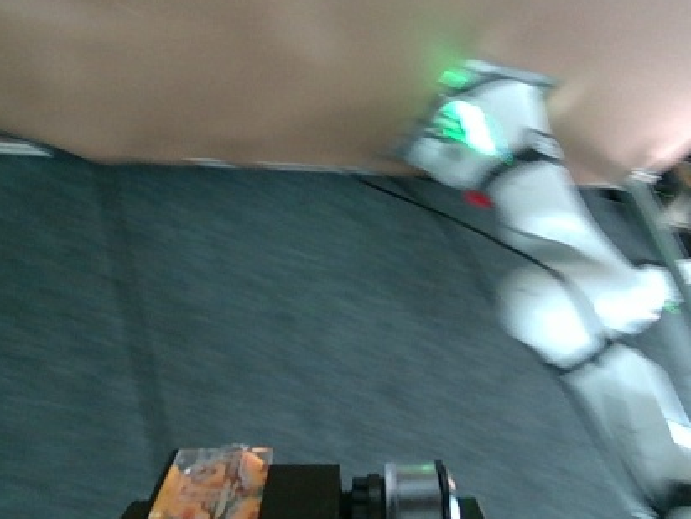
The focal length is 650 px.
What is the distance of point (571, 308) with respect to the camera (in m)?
0.829

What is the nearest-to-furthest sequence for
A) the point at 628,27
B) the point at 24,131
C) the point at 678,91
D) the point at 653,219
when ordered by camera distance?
1. the point at 24,131
2. the point at 628,27
3. the point at 678,91
4. the point at 653,219

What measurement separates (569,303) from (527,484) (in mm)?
381

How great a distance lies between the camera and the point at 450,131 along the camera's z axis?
101.2cm

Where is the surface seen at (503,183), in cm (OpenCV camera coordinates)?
(23.3, -11.0, 95.7)

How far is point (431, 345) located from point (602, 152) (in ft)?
2.032

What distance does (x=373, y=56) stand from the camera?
85.9 cm

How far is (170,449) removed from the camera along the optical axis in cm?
76.2

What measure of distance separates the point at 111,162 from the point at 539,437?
2.689 ft

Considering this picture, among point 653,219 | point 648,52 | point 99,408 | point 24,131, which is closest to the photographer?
point 99,408

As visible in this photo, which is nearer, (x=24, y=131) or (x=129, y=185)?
(x=24, y=131)

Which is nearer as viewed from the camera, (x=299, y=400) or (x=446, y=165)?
(x=299, y=400)

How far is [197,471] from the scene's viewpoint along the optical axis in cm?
15.1

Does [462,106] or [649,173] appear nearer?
[462,106]

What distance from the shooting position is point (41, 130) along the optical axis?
0.796m

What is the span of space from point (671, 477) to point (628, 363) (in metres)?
0.146

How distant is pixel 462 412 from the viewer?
3.413ft

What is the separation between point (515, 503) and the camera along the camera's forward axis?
40.06 inches

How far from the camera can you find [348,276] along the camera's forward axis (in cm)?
103.7

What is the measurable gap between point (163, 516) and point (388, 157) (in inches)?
39.81

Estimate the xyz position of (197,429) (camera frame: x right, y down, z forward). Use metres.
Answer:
(-0.182, 0.208, 0.791)

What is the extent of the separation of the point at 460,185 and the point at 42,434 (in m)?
0.695

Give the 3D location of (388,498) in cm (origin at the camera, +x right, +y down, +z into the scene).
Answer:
(0.9, 5.2, 13.9)
